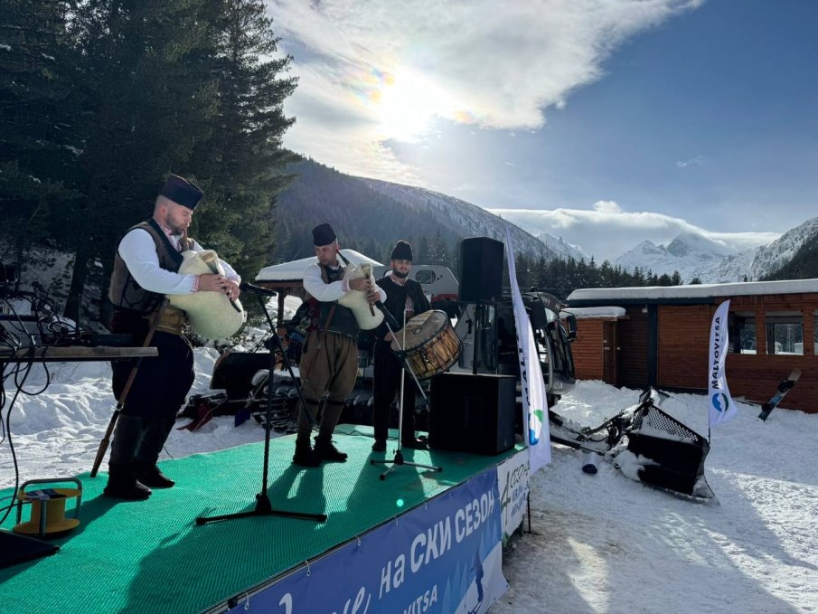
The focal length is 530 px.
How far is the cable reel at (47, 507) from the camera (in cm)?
260.4
